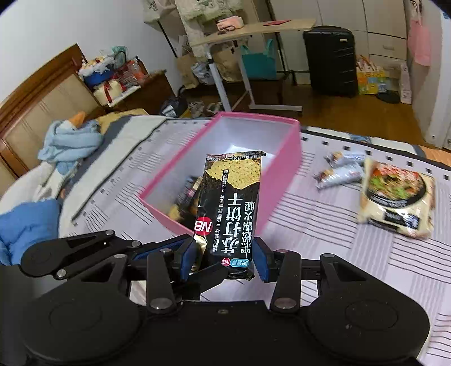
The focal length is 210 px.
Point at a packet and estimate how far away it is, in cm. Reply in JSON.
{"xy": [224, 228], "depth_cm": 14.3}
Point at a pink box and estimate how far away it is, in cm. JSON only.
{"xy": [232, 131], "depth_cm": 51.0}
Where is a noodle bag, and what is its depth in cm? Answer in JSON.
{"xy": [397, 198], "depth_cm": 26.2}
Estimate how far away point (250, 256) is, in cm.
13.2
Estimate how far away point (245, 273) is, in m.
0.130
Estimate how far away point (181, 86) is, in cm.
178.9
